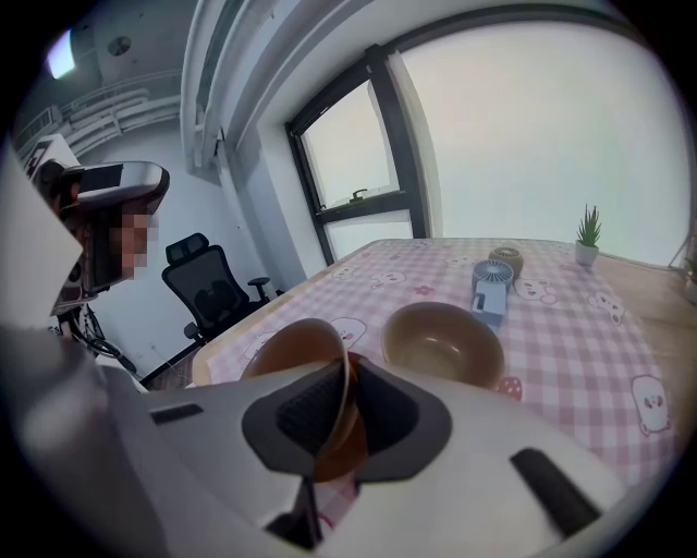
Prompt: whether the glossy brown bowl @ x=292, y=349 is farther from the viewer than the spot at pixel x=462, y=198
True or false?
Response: false

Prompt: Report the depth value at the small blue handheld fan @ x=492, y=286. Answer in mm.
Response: roughly 206 millimetres

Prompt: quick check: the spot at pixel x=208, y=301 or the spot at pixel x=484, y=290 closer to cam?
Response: the spot at pixel x=484, y=290

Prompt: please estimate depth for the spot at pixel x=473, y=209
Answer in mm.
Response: roughly 681 millimetres

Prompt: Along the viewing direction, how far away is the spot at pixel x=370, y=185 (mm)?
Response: roughly 1006 millimetres

